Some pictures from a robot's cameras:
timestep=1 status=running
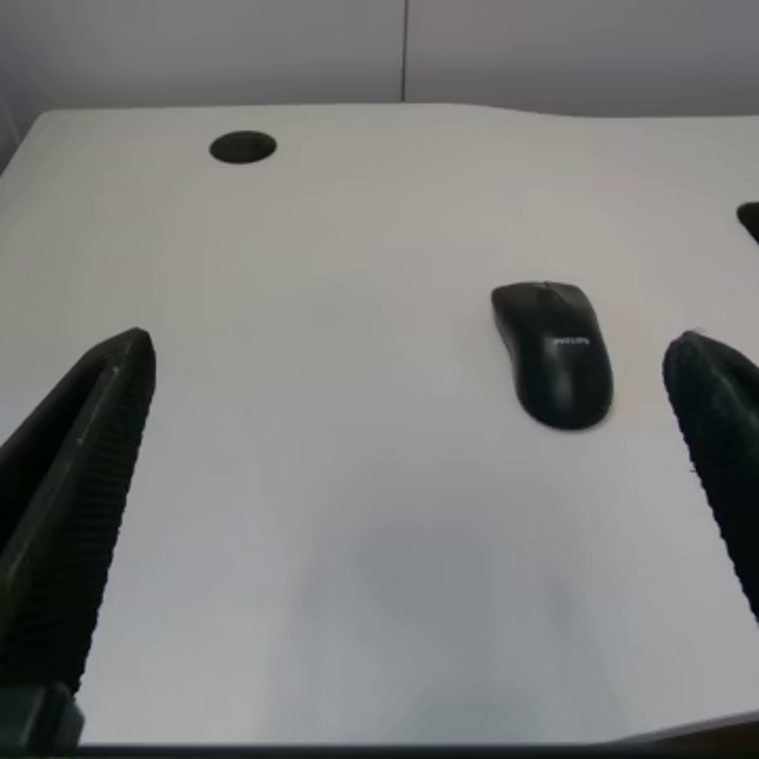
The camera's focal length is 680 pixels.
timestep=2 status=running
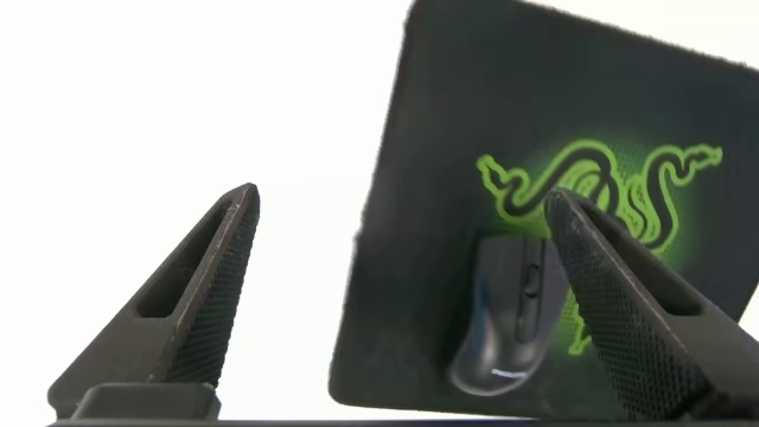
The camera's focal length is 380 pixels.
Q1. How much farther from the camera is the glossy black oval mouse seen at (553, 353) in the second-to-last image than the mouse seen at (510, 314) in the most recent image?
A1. 17.9 cm.

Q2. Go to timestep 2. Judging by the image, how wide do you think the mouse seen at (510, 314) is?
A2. Approx. 4.7 cm.

